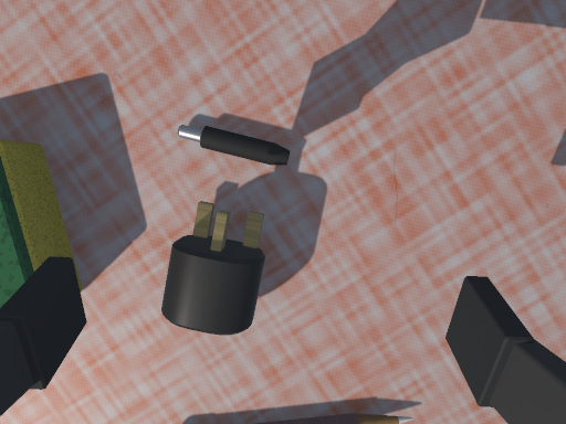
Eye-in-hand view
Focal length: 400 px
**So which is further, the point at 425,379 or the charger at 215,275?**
The point at 425,379.

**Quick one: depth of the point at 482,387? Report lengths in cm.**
Roughly 9.9 cm.

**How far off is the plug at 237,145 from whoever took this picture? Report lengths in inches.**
Roughly 6.6 in.

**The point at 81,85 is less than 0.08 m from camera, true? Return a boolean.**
False

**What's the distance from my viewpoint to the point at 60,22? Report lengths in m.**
Roughly 0.175 m.

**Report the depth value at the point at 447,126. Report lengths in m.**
Roughly 0.173 m.

